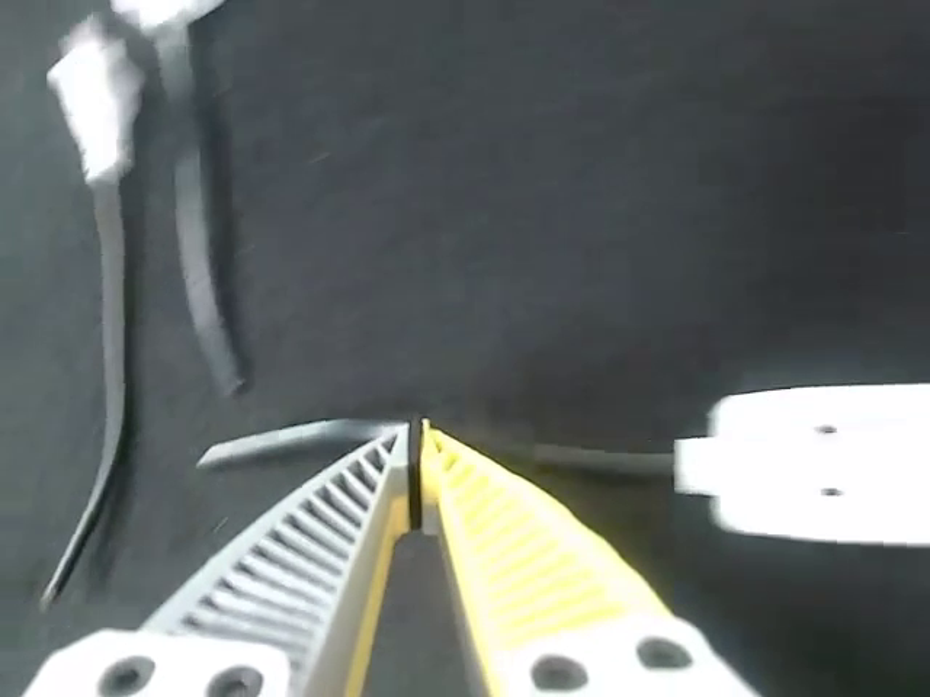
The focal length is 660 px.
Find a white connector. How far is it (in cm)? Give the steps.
Pixel: (95, 80)
Edges: (64, 114), (141, 84)
Apparent span = sqrt((141 - 64)^2 + (114 - 84)^2) = 83 px
Actual span: about 2.8 cm
Depth = focal length * actual span / apparent span = 660 * 2.8 / 83 = 22.3 cm
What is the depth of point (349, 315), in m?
0.19
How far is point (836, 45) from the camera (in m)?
0.17
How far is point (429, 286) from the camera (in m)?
0.19
